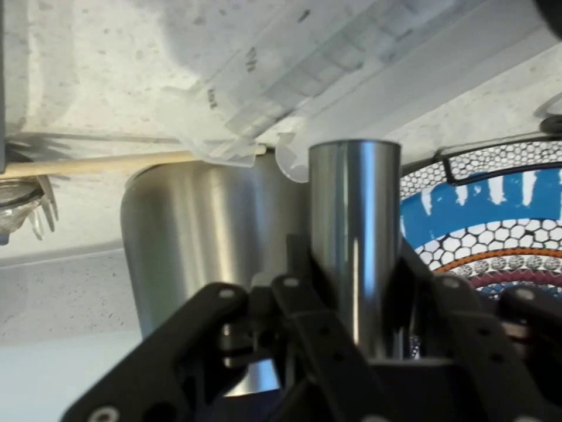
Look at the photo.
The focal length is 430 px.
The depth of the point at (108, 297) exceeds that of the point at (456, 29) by 382 mm.
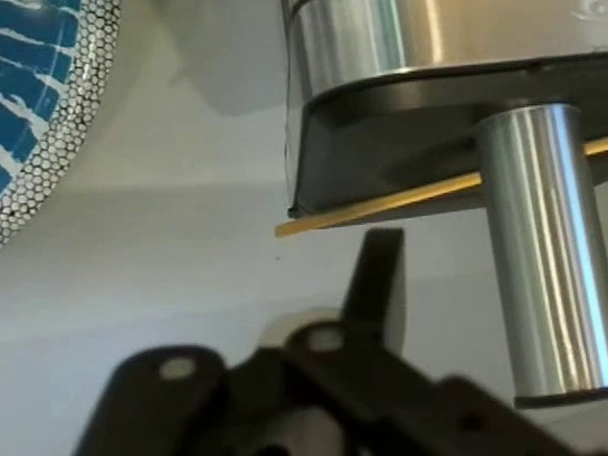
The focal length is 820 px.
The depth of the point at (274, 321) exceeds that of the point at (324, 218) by 268 mm.
